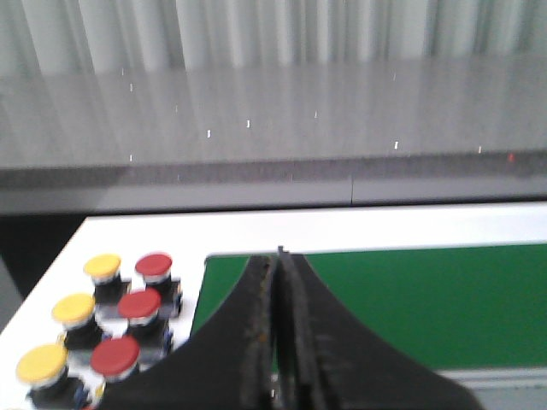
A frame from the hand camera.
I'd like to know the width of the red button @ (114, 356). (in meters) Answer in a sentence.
The real width of the red button @ (114, 356) is roughly 0.037 m.
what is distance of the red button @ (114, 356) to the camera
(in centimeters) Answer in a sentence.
In this image, the depth of the red button @ (114, 356) is roughly 33.6 cm.
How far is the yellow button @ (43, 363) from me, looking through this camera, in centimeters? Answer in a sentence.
The depth of the yellow button @ (43, 363) is 33.4 cm.
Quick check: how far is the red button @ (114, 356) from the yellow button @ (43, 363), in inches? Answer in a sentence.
A straight line from the red button @ (114, 356) to the yellow button @ (43, 363) would be 2.2 in long.
